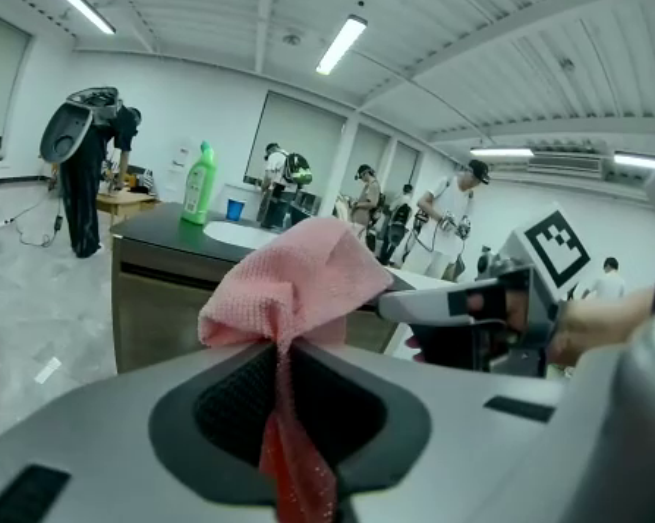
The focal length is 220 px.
Which of the two, the surface at (x=238, y=295) or the surface at (x=195, y=53), is further from the camera? -> The surface at (x=195, y=53).
From the camera's point of view, which is nearer: the surface at (x=343, y=120) or the cloth at (x=295, y=284)? -> The cloth at (x=295, y=284).
Does the camera see the surface at (x=161, y=224) from a shorter distance than the surface at (x=90, y=216)? (yes/no) -> Yes.
